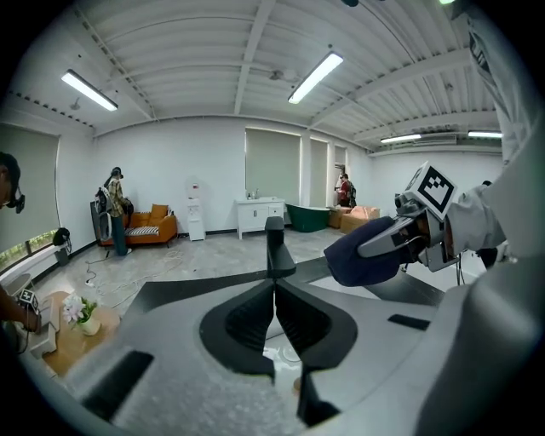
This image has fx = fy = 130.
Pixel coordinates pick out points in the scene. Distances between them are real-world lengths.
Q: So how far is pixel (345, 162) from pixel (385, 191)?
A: 1.92m
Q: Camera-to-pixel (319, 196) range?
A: 3.66m
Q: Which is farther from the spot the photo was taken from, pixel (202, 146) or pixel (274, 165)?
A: pixel (274, 165)
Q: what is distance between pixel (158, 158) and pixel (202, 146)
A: 0.99m
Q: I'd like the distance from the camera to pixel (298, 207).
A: 2.81m
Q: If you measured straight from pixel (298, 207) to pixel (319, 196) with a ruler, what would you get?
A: 1.25m
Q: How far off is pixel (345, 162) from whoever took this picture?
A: 3.78m
